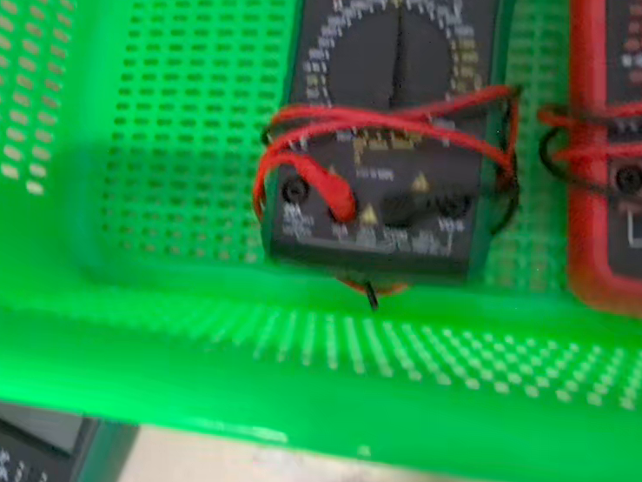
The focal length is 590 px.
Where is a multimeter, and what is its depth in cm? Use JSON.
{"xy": [384, 190], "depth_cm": 20.4}
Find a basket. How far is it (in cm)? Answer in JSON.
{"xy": [36, 82], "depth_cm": 25.6}
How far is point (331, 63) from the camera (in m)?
0.219
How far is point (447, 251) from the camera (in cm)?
19.7
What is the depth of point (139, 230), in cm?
26.1
